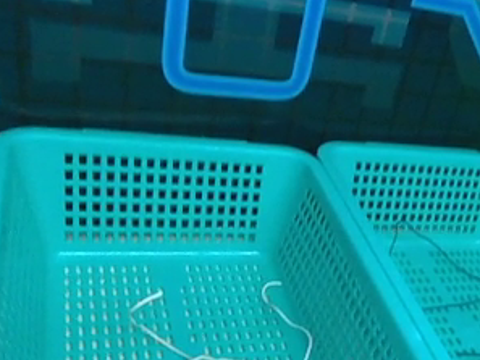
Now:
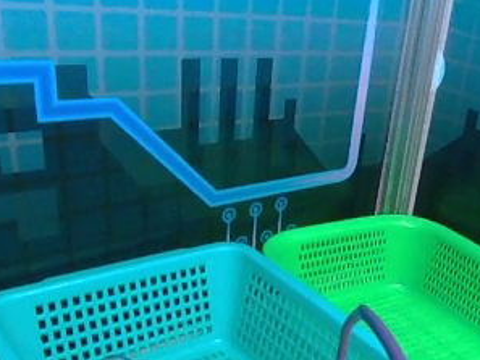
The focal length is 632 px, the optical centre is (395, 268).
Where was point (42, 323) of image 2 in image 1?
[357, 178]
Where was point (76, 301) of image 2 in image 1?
[386, 168]
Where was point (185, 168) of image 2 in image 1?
out of view
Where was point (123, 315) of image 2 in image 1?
[414, 193]
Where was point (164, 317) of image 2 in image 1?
[443, 205]
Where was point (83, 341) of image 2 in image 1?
[379, 204]
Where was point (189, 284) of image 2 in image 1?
[471, 184]
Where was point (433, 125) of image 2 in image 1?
out of view
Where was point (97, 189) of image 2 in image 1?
[430, 77]
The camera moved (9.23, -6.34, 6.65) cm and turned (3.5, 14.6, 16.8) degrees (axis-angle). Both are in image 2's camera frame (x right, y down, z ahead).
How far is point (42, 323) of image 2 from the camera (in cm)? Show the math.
In image 1: (357, 178)
Lens distortion: small
Corrected for the turn = (357, 178) rotated by (-3.5, -14.6, -16.8) degrees = (172, 253)
Shift in x = 172 - 42 = 130 px
Pixels from centre = 172 - 395 = -223 px
Depth = (focal length * move right - pixels from centre * move ahead) / shift = (632 * 9.23 - (-223) * 6.65) / 130 = (5833.36 - (-1482.95)) / 130 = 7316.31 / 130 = 56.3 cm
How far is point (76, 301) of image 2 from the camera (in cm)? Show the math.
In image 1: (386, 168)
Lens distortion: small
Corrected for the turn = (386, 168) rotated by (-3.5, -14.6, -16.8) degrees = (199, 235)
Shift in x = 199 - 76 = 123 px
Pixels from centre = 199 - 395 = -196 px
Depth = (focal length * move right - pixels from centre * move ahead) / shift = (632 * 9.23 - (-196) * 6.65) / 123 = (5833.36 - (-1303.4)) / 123 = 7136.76 / 123 = 58.0 cm
